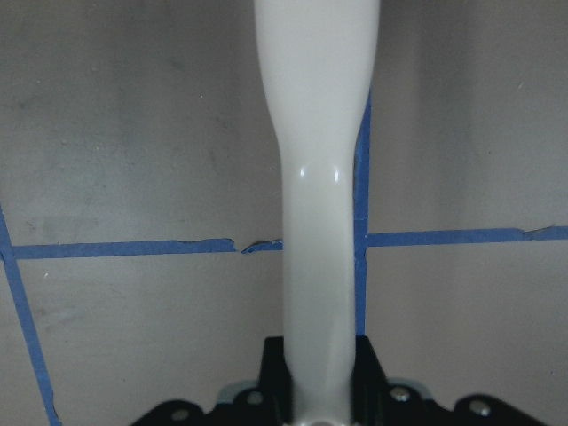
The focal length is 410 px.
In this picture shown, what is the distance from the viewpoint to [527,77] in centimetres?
23.9

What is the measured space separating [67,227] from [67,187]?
28mm

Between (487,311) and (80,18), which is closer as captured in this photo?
(80,18)

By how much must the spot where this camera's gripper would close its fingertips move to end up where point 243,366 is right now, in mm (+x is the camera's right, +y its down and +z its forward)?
(-45, 57, 148)

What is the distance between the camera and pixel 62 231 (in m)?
0.270

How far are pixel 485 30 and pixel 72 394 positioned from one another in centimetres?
38.0

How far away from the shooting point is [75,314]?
29.1 centimetres

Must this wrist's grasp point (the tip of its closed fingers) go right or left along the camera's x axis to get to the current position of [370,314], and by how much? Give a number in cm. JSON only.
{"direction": "right", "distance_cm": 4.7}

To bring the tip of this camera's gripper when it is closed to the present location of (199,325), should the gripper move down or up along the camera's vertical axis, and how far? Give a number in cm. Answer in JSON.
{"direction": "down", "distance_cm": 2.3}

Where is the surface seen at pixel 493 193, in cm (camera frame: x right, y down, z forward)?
(13.1, -1.1, 26.3)

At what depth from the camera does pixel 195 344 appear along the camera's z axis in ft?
0.986

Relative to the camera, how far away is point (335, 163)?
0.447 ft

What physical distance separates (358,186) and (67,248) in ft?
0.649

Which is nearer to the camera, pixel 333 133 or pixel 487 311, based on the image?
pixel 333 133

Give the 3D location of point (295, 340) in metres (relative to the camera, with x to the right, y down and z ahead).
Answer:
(0.002, 0.043, 0.136)

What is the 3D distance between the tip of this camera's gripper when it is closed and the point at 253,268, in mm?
127

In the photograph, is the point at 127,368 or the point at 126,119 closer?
the point at 126,119

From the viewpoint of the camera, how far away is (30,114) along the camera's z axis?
0.245 meters

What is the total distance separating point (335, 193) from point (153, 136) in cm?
15.5

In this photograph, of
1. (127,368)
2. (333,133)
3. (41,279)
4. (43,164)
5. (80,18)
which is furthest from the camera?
(127,368)

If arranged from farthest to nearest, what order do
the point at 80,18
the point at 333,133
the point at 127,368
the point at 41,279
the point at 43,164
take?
the point at 127,368, the point at 41,279, the point at 43,164, the point at 80,18, the point at 333,133

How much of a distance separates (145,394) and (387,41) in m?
0.302

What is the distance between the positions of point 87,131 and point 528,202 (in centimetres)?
28.1

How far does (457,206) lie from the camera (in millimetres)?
265

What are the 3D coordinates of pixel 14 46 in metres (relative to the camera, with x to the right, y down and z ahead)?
(-0.156, -0.093, 0.232)

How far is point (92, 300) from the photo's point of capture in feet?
0.943

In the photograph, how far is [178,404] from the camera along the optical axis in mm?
106
